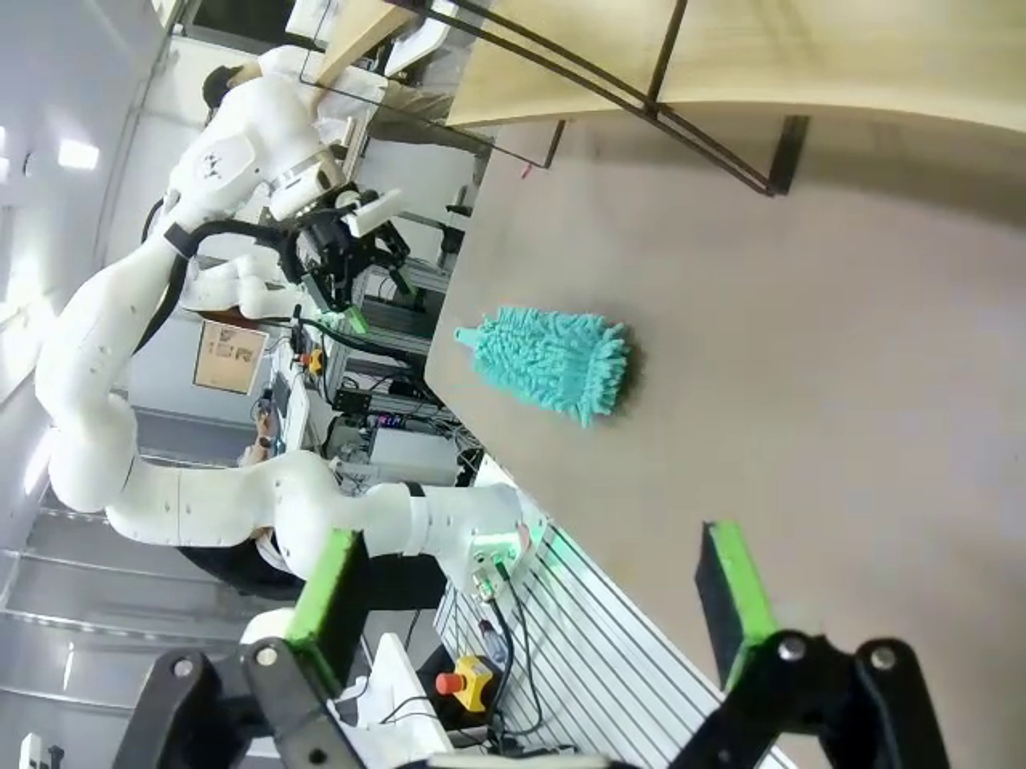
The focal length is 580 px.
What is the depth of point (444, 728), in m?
0.94
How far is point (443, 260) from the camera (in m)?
3.25
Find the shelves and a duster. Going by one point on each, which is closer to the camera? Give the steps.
Shelves: pixel (834, 66), depth ≈ 23.6 cm
Duster: pixel (545, 361), depth ≈ 62.4 cm
Depths: 23.6 < 62.4
Answer: shelves
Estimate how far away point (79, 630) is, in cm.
266.5
